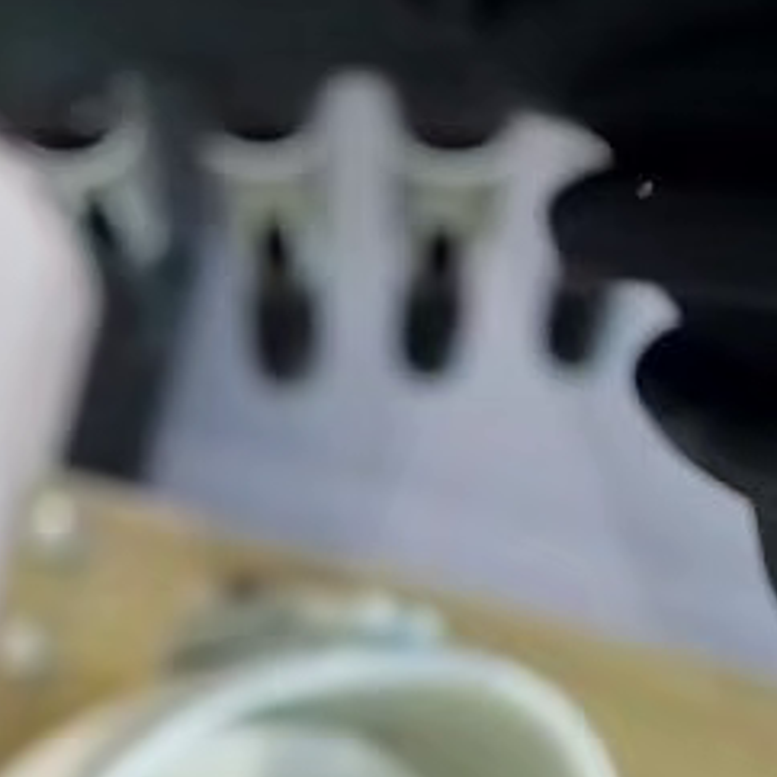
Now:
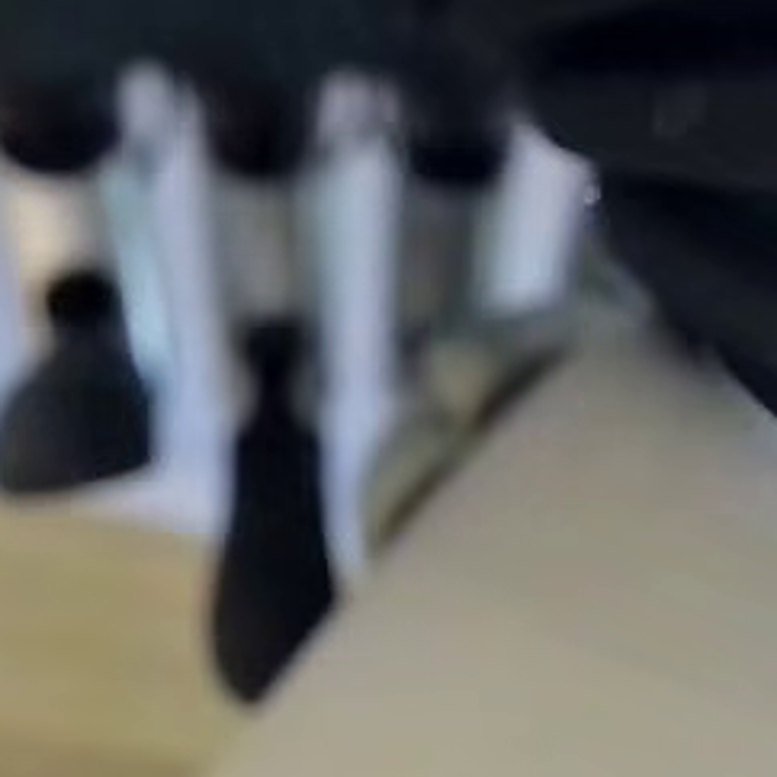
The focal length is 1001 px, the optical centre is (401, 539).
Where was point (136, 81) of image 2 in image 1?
on the gripper
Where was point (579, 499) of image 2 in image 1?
out of view
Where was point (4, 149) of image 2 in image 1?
on the gripper
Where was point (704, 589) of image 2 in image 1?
out of view
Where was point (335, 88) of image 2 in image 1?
on the gripper
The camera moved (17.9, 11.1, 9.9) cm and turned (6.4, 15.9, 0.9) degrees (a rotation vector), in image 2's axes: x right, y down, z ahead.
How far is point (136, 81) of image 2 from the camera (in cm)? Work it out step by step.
Same point in image 1: it moves with the camera, so can't triangulate
Estimated depth ≈ 10.3 cm
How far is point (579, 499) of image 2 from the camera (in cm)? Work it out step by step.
Same point in image 1: out of view, so can't triangulate
Estimated depth ≈ 8.5 cm
